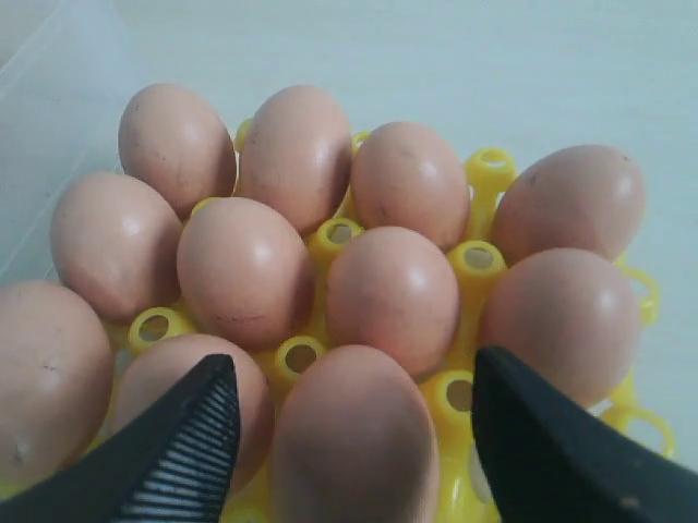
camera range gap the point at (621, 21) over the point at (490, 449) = 22 cm
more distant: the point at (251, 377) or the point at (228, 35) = the point at (228, 35)
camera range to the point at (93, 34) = 25 cm
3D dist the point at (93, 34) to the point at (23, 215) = 9 cm
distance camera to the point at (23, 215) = 24 cm
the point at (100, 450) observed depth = 8 cm
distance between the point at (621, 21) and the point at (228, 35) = 24 cm
